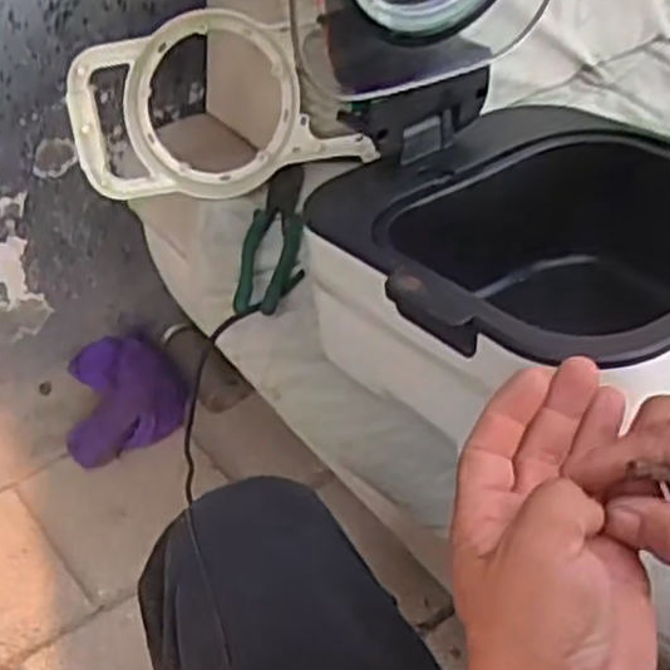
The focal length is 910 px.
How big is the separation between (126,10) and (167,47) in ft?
0.733

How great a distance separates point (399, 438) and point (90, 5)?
2.058 feet

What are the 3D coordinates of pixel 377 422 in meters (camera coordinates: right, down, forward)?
(0.032, 0.075, 0.759)

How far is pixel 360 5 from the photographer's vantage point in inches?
27.65

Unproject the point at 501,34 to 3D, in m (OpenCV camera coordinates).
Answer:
(0.134, -0.248, 0.843)

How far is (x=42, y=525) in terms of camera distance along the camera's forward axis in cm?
116.7

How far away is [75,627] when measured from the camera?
3.471 feet

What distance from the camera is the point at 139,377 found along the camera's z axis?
124.2cm

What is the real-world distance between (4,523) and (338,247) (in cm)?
71.5

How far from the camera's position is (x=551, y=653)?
36.1 centimetres

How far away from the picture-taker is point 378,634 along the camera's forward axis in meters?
0.538

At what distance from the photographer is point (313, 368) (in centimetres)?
83.2

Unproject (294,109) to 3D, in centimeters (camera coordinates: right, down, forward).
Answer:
(-4.6, -21.6, 93.5)

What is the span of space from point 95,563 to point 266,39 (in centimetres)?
66.4

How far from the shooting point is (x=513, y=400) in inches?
17.76

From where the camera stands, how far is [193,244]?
921 mm
